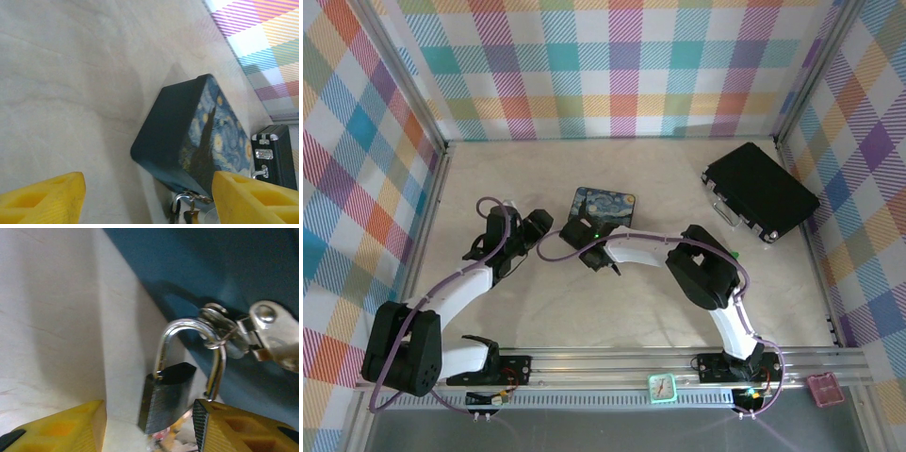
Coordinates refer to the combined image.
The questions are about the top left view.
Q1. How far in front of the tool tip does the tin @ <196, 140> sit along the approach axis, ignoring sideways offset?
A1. Roughly 9.0 cm.

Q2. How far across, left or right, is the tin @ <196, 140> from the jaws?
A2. Right by 5.1 cm.

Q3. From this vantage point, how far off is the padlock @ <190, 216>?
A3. Roughly 23.0 cm.

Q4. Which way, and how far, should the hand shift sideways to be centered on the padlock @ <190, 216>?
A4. Right by 5.5 cm.

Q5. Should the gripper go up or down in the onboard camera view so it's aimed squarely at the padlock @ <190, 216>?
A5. Down.

